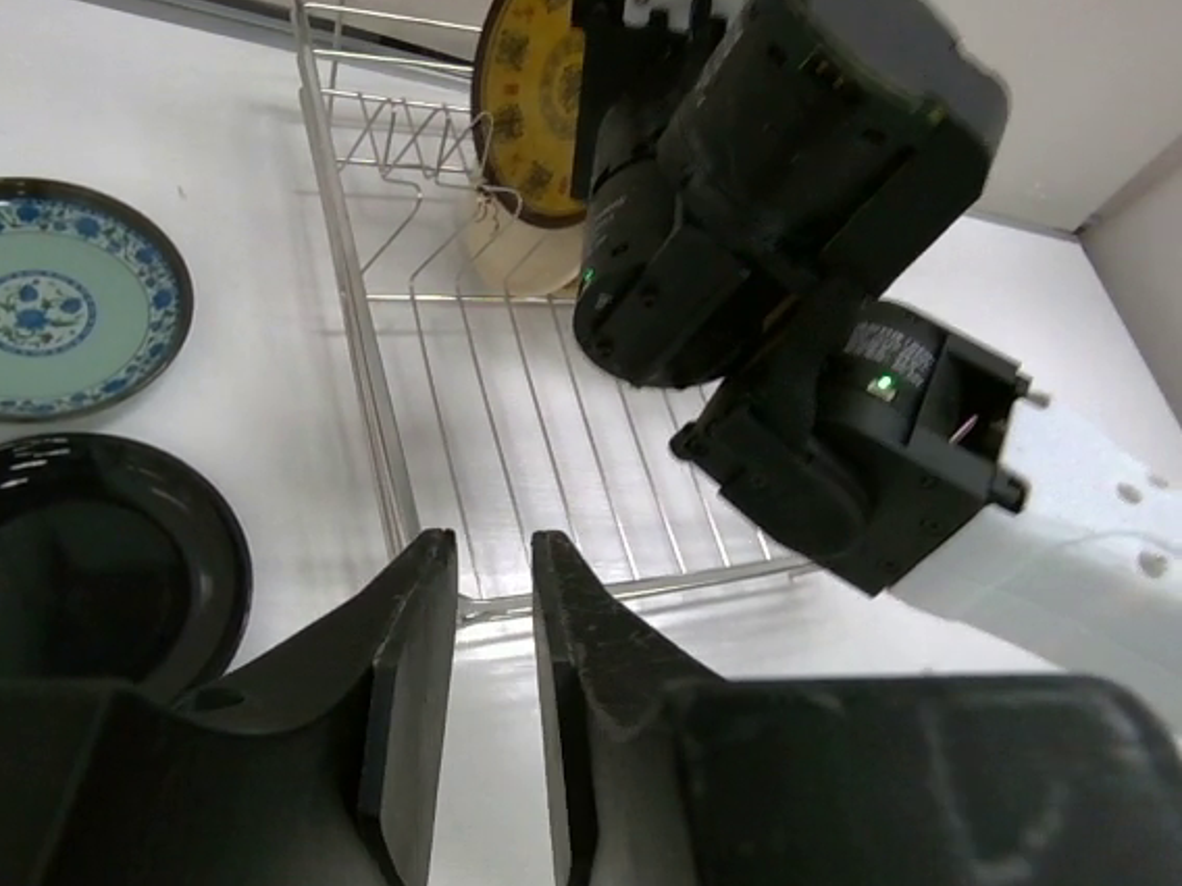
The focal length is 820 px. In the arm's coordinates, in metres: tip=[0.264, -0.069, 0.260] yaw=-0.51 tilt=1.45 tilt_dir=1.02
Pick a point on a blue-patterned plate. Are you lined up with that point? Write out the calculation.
Blue-patterned plate: pixel (21, 302)
Spot straight below the gripper: (314, 780)
Error right in the image: about -0.175 m
Error up in the image: about 0.215 m
Image right, in the arm's axes = (cos(yaw), sin(yaw)) = (cos(-0.51), sin(-0.51)) = (0.873, -0.488)
Image up, in the arm's axes = (-sin(yaw), cos(yaw)) = (0.488, 0.873)
Move = error right * image right + error up * image up = -0.175 * (0.873, -0.488) + 0.215 * (0.488, 0.873) = (-0.048, 0.273) m
New position = tip + move = (0.264, -0.069) + (-0.048, 0.273) = (0.216, 0.204) m
Length of the move = sqrt((-0.048)^2 + 0.273^2) = 0.277 m
Lined up (within 0.02 m)? 0.277 >= 0.02, so no
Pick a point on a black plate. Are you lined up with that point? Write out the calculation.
Black plate: pixel (48, 581)
Spot straight below the gripper: (314, 780)
Error right in the image: about -0.125 m
Error up in the image: about 0.073 m
Image right, in the arm's axes = (cos(yaw), sin(yaw)) = (cos(-0.51), sin(-0.51)) = (0.873, -0.488)
Image up, in the arm's axes = (-sin(yaw), cos(yaw)) = (0.488, 0.873)
Move = error right * image right + error up * image up = -0.125 * (0.873, -0.488) + 0.073 * (0.488, 0.873) = (-0.074, 0.125) m
New position = tip + move = (0.264, -0.069) + (-0.074, 0.125) = (0.190, 0.056) m
Length of the move = sqrt((-0.074)^2 + 0.125^2) = 0.145 m
Lined up (within 0.02 m)? 0.145 >= 0.02, so no
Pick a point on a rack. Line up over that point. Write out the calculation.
Rack: pixel (475, 392)
Spot straight below the gripper: (314, 780)
Error right in the image: about 0.065 m
Error up in the image: about 0.221 m
Image right, in the arm's axes = (cos(yaw), sin(yaw)) = (cos(-0.51), sin(-0.51)) = (0.873, -0.488)
Image up, in the arm's axes = (-sin(yaw), cos(yaw)) = (0.488, 0.873)
Move = error right * image right + error up * image up = 0.065 * (0.873, -0.488) + 0.221 * (0.488, 0.873) = (0.165, 0.161) m
New position = tip + move = (0.264, -0.069) + (0.165, 0.161) = (0.429, 0.092) m
Length of the move = sqrt(0.165^2 + 0.161^2) = 0.231 m
Already lined up (within 0.02 m)? 0.231 >= 0.02, so no
